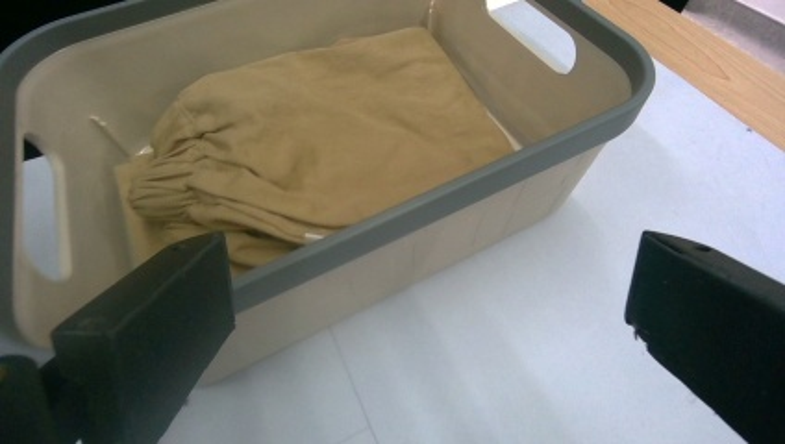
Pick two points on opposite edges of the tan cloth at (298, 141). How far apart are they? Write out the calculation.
Real span ≈ 20.9 cm
Edges: (135, 212), (458, 73)
Apparent span = sqrt((458 - 135)^2 + (212 - 73)^2) = 352 px
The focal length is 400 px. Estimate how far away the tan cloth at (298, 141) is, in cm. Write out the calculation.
Distance from the camera = focal length * real span / apparent span = 400 * 20.9 / 352 = 23.8 cm
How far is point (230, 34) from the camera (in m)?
0.247
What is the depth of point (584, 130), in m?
0.152
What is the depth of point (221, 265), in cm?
8.4
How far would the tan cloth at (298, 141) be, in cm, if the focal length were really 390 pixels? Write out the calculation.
Distance from the camera = focal length * real span / apparent span = 390 * 20.9 / 352 = 23.2 cm
